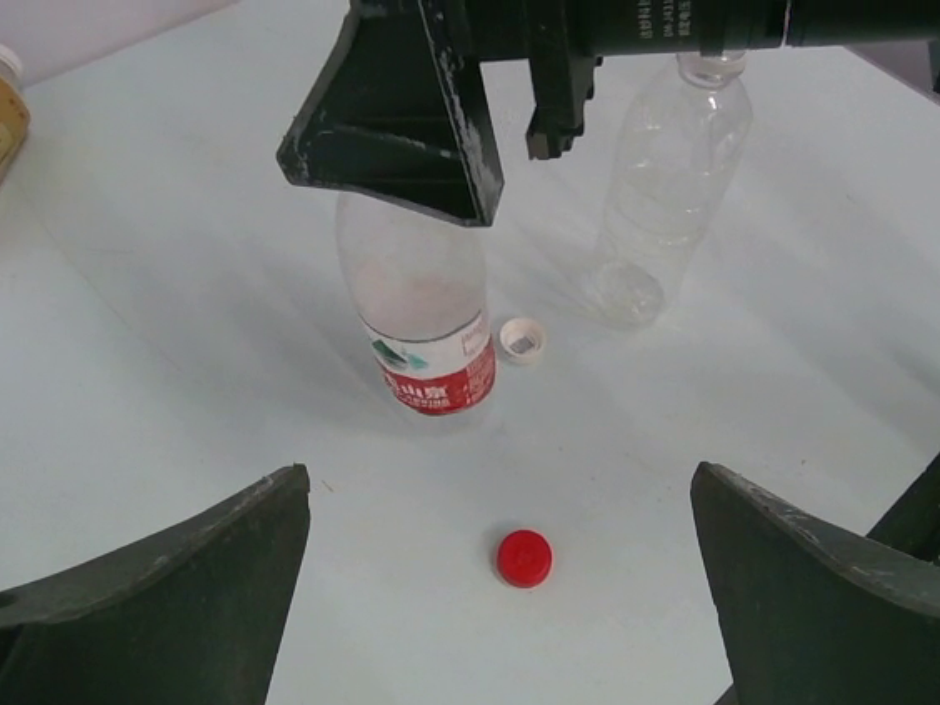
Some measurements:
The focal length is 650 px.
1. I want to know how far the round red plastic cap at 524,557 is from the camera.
The camera is 37.4 cm from the round red plastic cap at 524,557.
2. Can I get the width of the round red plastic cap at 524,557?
Something like 3.3 cm.
